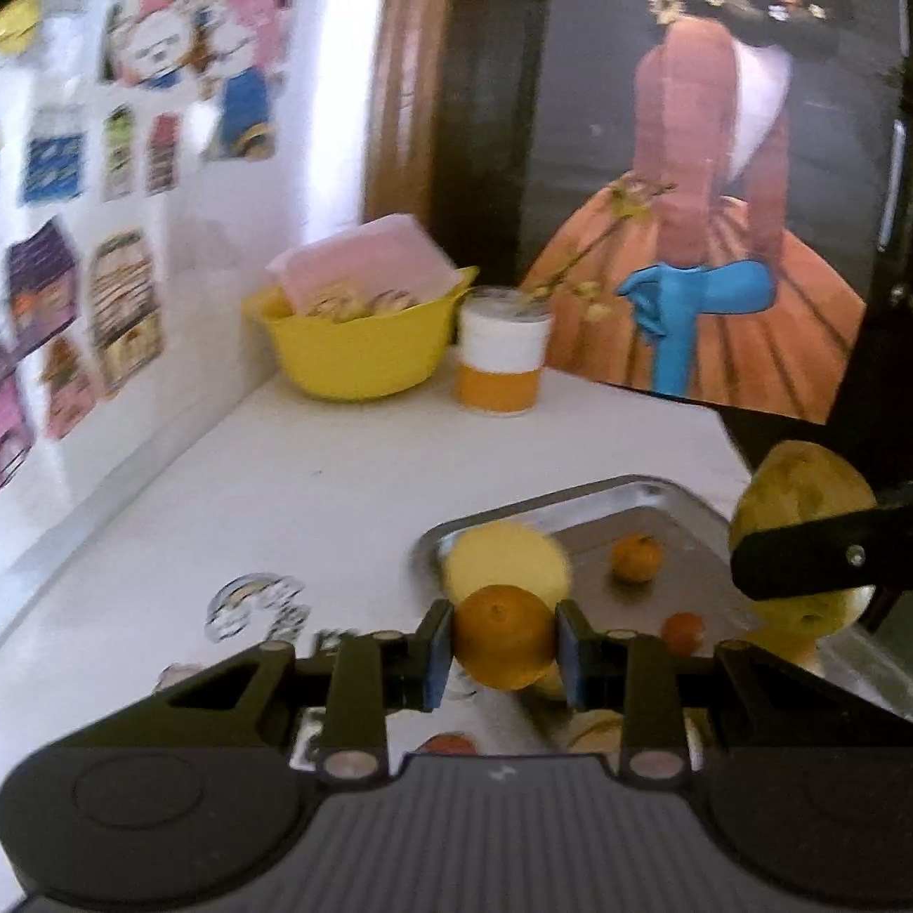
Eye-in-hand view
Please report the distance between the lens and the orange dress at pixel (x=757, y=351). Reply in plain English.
The estimated depth of the orange dress at pixel (x=757, y=351) from the camera is 76.3 cm.
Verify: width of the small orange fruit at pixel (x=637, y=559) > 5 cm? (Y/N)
N.
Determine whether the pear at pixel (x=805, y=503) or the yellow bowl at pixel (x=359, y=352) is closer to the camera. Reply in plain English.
Of the yellow bowl at pixel (x=359, y=352) and the pear at pixel (x=805, y=503), the one nearer the lens is the pear.
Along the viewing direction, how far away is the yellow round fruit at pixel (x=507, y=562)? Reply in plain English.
Along the camera's viewing axis, the yellow round fruit at pixel (x=507, y=562) is 23.6 cm out.
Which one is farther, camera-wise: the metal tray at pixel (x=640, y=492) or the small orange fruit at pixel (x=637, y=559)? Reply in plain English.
Between the metal tray at pixel (x=640, y=492) and the small orange fruit at pixel (x=637, y=559), the more distant from the lens is the metal tray.
